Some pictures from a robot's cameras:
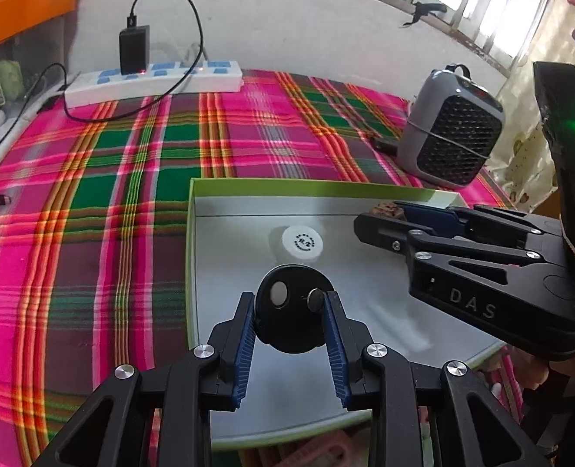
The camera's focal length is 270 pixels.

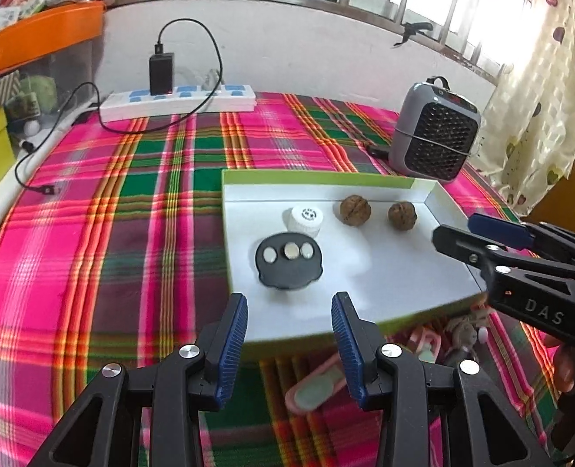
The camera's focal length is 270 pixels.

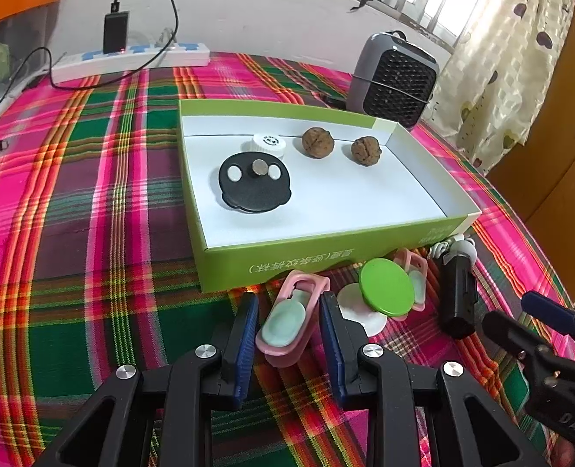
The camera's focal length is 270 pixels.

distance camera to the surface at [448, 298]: 15 cm
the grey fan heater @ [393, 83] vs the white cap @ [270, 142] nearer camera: the white cap
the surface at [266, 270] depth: 12 cm
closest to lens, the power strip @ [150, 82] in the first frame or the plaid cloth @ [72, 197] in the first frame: the plaid cloth
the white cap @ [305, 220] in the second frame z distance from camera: 21 cm
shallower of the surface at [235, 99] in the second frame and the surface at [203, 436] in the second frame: the surface at [203, 436] in the second frame
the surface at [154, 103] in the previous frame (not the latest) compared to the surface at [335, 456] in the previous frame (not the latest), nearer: the surface at [335, 456] in the previous frame (not the latest)
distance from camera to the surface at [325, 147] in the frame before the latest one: 34 cm
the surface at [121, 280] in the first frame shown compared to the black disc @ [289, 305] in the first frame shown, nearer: the black disc @ [289, 305] in the first frame shown
